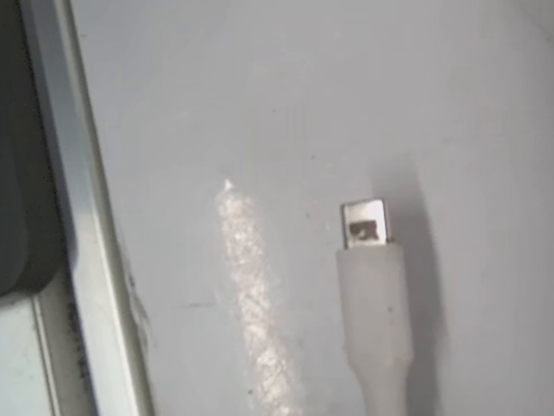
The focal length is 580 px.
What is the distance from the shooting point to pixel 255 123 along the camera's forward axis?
11.1 centimetres

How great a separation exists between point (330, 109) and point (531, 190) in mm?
39

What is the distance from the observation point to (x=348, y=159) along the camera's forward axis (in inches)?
4.14

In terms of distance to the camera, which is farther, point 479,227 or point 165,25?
point 165,25

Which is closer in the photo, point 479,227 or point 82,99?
point 479,227

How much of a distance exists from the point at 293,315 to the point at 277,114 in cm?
3.5

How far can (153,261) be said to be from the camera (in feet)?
0.376

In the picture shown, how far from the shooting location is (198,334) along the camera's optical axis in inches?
4.33

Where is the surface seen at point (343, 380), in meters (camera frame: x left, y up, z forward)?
(-0.012, -0.029, 0.100)

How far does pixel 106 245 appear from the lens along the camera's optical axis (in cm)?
11.8

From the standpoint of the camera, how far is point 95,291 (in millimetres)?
118

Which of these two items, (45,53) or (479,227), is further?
(45,53)

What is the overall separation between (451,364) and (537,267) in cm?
2.1

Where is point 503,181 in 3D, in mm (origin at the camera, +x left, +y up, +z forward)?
(-40, 4, 96)

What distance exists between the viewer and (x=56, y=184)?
123 mm

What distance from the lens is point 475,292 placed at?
0.314ft

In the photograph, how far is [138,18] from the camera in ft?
0.397

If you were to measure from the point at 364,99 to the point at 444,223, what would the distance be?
0.026 meters

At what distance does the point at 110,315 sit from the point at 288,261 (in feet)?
0.122

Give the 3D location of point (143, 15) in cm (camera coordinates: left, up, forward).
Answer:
(2.6, 3.5, 12.1)
